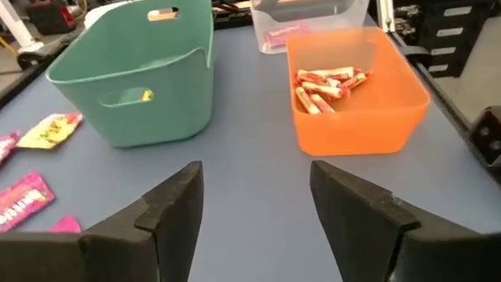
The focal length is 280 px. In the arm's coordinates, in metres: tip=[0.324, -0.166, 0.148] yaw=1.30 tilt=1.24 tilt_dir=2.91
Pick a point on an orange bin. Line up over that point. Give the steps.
Orange bin: at (359, 118)
Going straight down, the gripper lands: below the image
Error right in the image ~ 0.100 m
Error up in the image ~ 0.137 m
Image right, in the arm's axes = (cos(yaw), sin(yaw)) = (cos(1.30), sin(1.30)) = (0.267, 0.964)
Image up, in the arm's axes = (-sin(yaw), cos(yaw)) = (-0.964, 0.267)
Move = error right * image right + error up * image up = 0.100 * (0.267, 0.964) + 0.137 * (-0.964, 0.267) = (-0.105, 0.133) m
New position = tip + move = (0.324, -0.166) + (-0.105, 0.133) = (0.219, -0.033) m
Length of the move = sqrt((-0.105)**2 + 0.133**2) = 0.169 m
Lined up before moving (within 0.02 m)? 0.169 >= 0.02, so no
